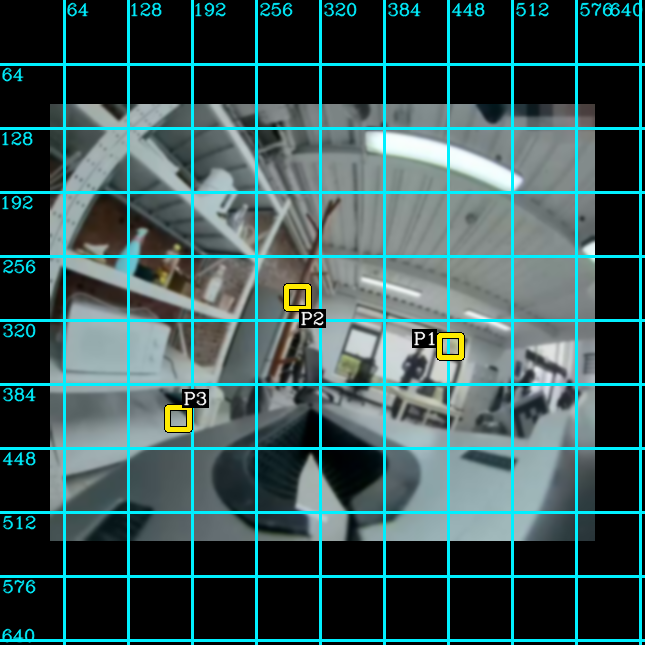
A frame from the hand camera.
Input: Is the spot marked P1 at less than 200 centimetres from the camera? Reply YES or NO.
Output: NO
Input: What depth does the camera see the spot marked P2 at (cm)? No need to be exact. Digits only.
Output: 67
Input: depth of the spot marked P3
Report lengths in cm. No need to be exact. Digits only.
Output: 85
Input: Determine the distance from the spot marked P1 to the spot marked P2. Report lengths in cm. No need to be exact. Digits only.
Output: 505
